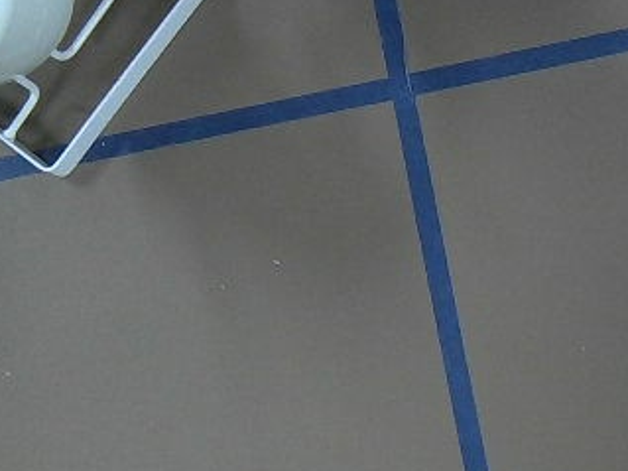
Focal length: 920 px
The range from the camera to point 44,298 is 42 cm.
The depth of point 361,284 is 39 cm.
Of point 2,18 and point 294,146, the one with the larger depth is point 294,146.
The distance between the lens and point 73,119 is 42 cm.
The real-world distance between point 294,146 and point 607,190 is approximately 14 cm.
